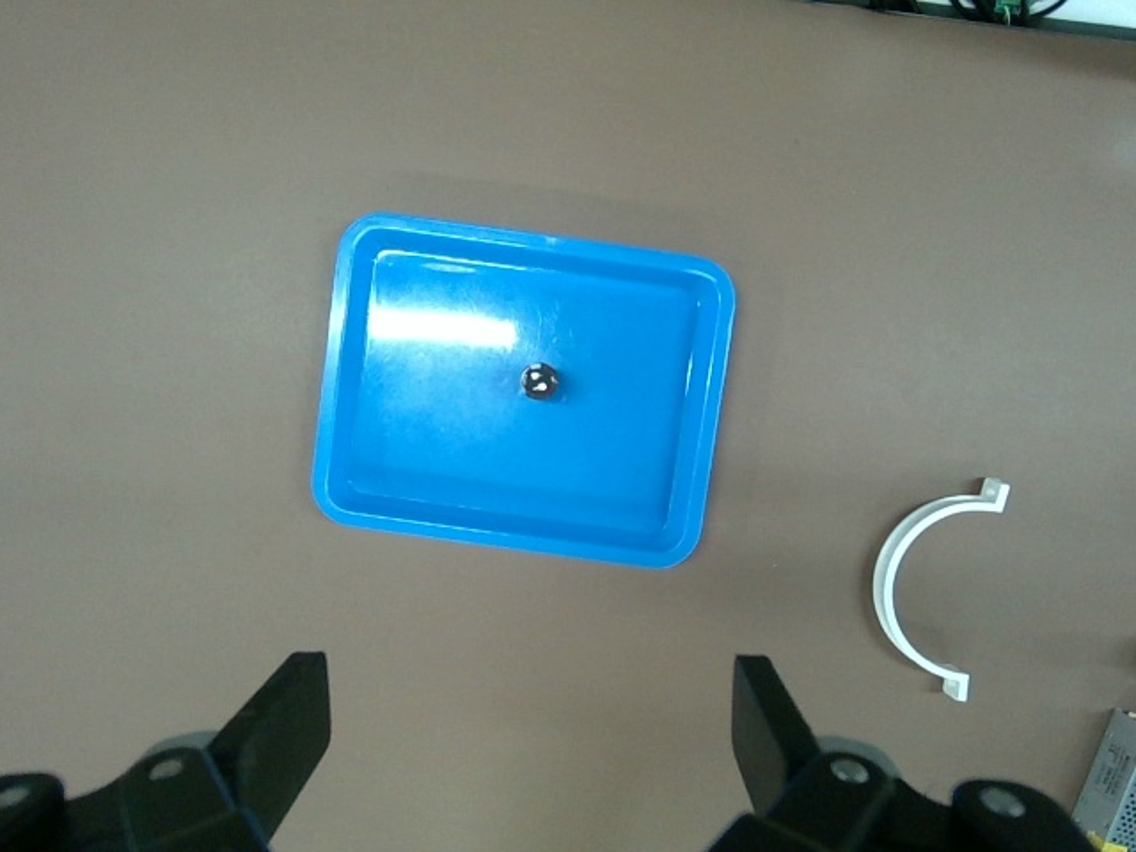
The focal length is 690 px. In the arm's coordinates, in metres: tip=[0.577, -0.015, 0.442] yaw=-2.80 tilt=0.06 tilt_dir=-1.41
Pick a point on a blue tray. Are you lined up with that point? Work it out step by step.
Blue tray: at (581, 457)
Spot straight below the gripper: (558, 488)
Error right in the picture ≈ 0.020 m
Error up in the picture ≈ 0.028 m
Picture right, in the arm's axes = (cos(yaw), sin(yaw)) = (cos(-2.80), sin(-2.80)) = (-0.942, -0.335)
Picture up, in the arm's axes = (-sin(yaw), cos(yaw)) = (0.335, -0.942)
Move = error right · picture right + error up · picture up = 0.020 · (-0.942, -0.335) + 0.028 · (0.335, -0.942) = (-0.009, -0.033) m
Goal = tip + move = (0.577, -0.015) + (-0.009, -0.033) = (0.568, -0.048) m
Distance to move = √((-0.009)² + (-0.033)²) = 0.034 m
Lined up (within 0.02 m)? 0.034 ≥ 0.02, so no
